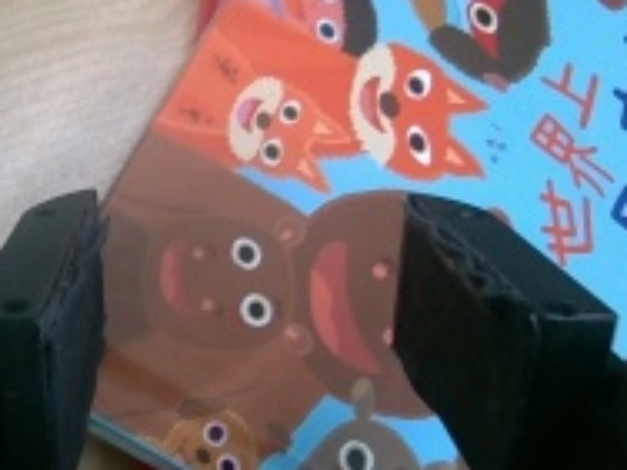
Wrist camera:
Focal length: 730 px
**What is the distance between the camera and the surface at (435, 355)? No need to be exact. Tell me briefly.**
The depth is 4 inches.

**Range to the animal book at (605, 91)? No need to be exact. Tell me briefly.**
Approximately 7 inches.

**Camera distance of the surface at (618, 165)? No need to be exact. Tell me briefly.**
Close to 7 inches.

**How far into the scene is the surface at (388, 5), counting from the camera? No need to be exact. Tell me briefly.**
Close to 6 inches.

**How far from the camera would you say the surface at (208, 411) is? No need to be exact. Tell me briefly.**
That's 4 inches.

